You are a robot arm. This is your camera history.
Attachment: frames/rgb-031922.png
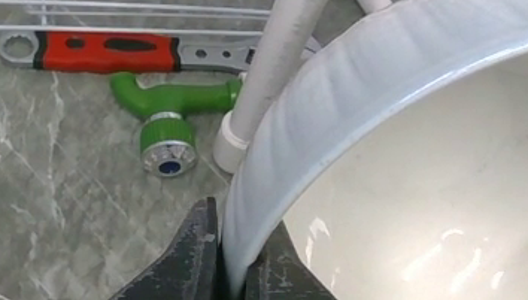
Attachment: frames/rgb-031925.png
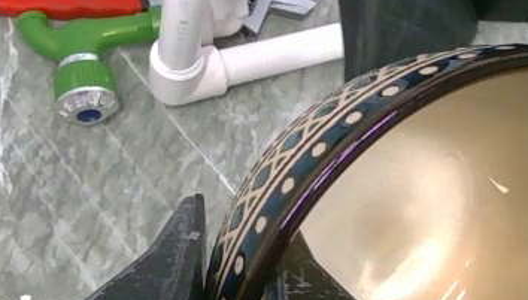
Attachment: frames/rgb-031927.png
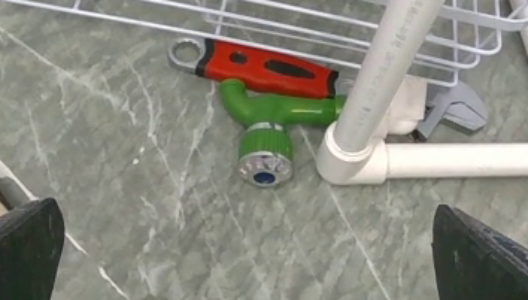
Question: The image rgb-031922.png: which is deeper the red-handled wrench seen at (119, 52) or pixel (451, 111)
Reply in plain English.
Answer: The red-handled wrench seen at (119, 52) is deeper.

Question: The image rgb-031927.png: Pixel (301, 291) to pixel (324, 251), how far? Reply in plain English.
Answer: That's roughly 1.3 in.

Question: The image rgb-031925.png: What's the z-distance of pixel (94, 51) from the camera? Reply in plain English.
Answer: Depth: 16.5 in.

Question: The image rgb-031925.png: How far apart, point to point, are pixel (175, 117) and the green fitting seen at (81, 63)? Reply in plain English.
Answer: approx 2.8 in

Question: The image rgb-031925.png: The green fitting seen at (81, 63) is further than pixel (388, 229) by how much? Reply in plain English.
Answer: My estimate is 9.3 in.

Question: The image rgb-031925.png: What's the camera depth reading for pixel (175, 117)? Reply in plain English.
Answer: 17.1 in from the camera.

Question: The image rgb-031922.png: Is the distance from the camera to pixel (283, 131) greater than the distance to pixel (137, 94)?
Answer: no

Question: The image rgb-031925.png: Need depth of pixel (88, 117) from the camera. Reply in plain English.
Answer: Pixel (88, 117) sits about 15.9 in away.

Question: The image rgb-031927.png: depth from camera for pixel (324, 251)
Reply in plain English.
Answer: It's about 17.6 in away.

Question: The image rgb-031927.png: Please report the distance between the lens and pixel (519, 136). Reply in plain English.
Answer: Pixel (519, 136) sits about 20.3 in away.

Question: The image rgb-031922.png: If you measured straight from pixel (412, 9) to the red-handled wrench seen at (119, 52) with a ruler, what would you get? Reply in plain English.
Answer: Around 15.9 in, point to point.

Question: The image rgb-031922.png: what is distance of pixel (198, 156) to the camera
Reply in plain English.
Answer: Estimated at 18.9 in.

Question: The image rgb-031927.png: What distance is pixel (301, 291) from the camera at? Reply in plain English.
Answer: Looks like 17.0 in.

